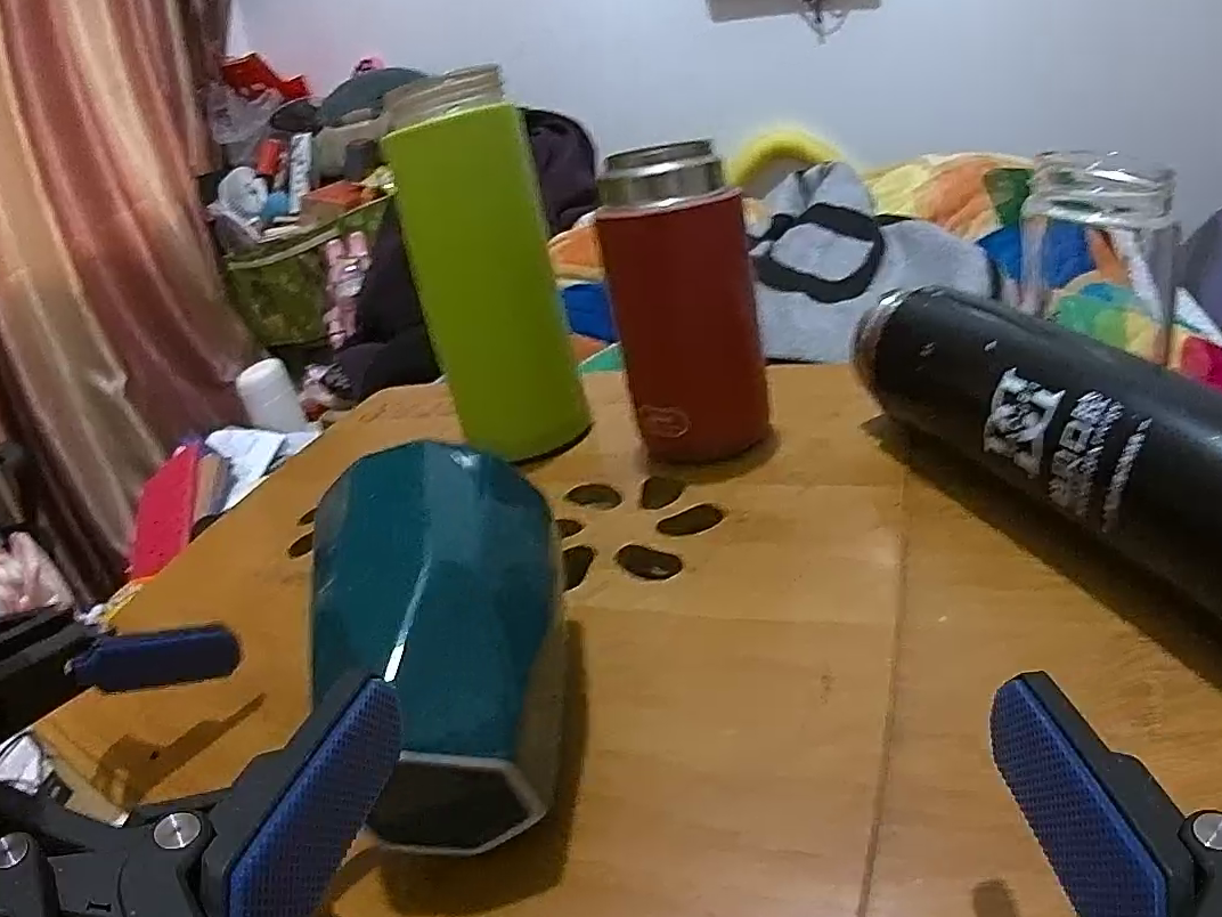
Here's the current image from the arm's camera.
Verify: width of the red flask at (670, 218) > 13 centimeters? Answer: No.
